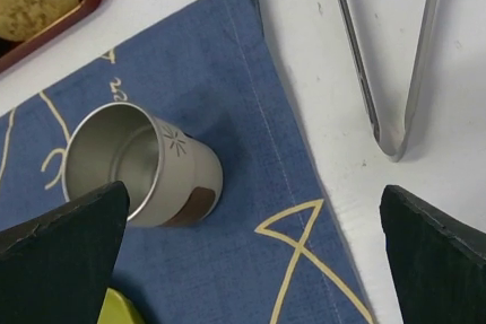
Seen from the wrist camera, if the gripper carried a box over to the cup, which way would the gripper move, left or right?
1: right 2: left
2: left

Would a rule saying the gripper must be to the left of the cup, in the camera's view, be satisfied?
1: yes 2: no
2: no

